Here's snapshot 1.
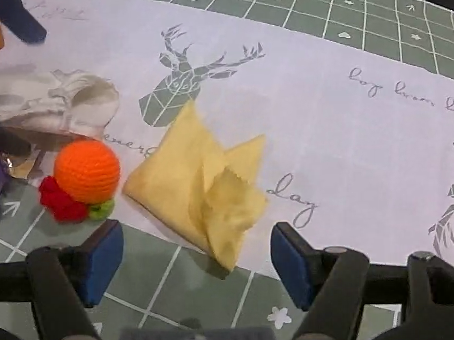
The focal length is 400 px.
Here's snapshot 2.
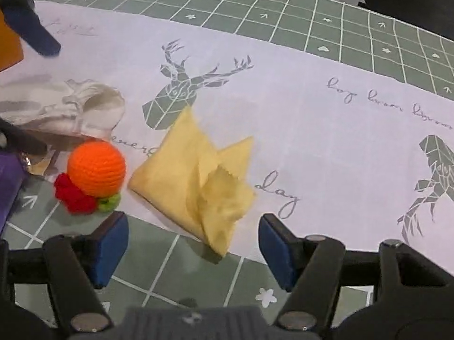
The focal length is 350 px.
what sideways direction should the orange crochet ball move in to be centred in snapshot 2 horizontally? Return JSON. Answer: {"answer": "right"}
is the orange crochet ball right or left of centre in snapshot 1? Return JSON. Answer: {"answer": "left"}
